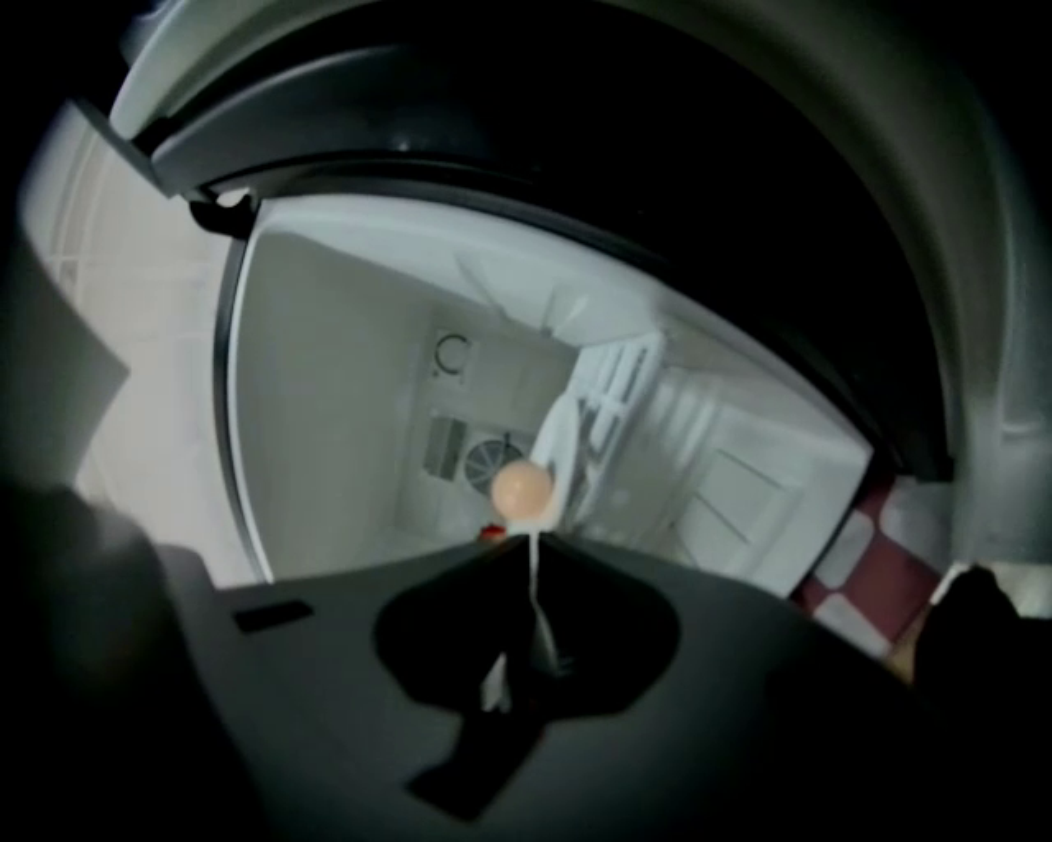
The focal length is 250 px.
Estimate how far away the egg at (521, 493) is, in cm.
16.1
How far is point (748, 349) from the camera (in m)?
0.072
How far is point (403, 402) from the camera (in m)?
0.273
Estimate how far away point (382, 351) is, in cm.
20.1
